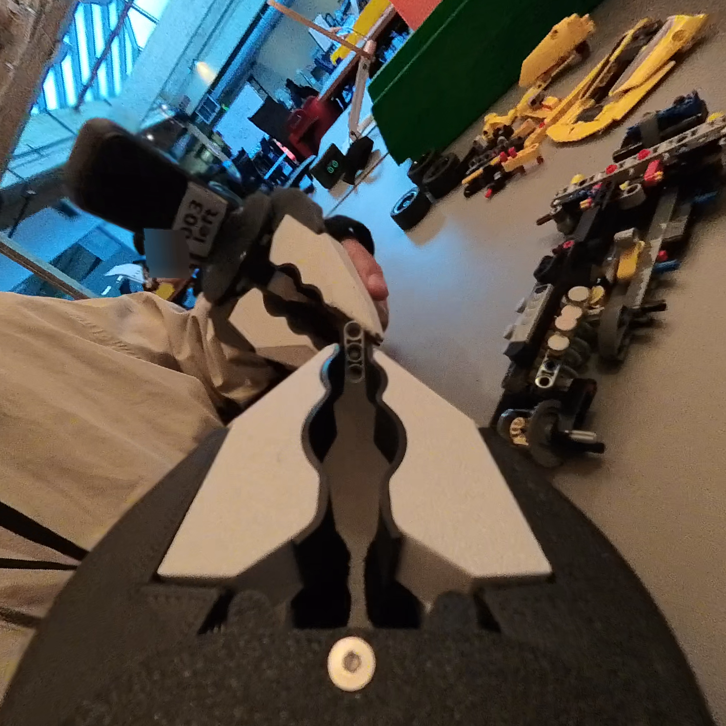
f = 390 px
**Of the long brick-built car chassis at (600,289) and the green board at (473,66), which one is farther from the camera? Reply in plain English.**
The green board.

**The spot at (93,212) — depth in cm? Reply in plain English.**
It's about 20 cm away.

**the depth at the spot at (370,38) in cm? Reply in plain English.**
The camera is 245 cm from the spot at (370,38).

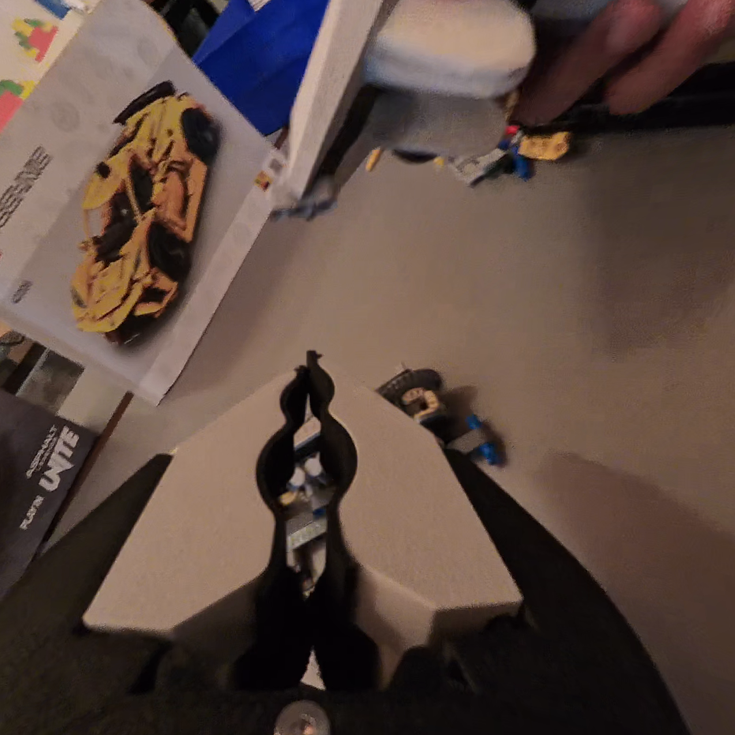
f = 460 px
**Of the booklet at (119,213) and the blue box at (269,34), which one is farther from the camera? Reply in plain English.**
The blue box.

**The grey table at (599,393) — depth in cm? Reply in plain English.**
It's about 19 cm away.

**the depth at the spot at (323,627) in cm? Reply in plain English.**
The camera is 19 cm from the spot at (323,627).

